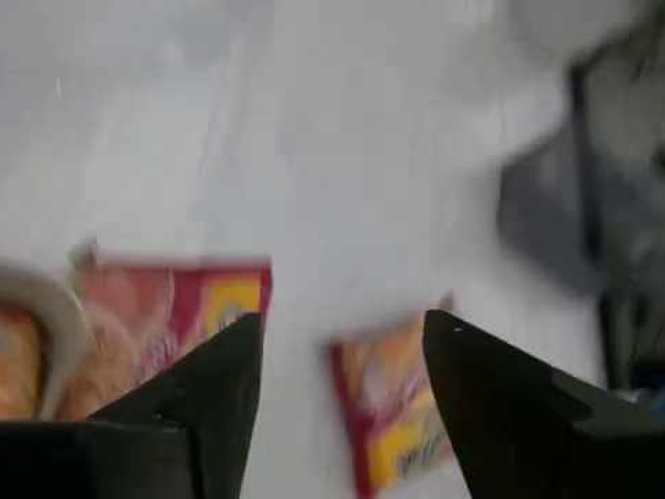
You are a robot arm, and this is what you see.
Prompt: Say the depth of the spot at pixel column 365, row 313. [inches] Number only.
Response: 15

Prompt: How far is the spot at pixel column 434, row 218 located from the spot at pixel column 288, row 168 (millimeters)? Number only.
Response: 175

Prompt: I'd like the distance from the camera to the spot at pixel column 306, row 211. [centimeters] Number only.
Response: 36

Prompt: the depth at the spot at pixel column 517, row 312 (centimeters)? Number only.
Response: 51

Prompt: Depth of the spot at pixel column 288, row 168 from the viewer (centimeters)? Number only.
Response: 36

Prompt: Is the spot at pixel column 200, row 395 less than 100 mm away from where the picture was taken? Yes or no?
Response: Yes

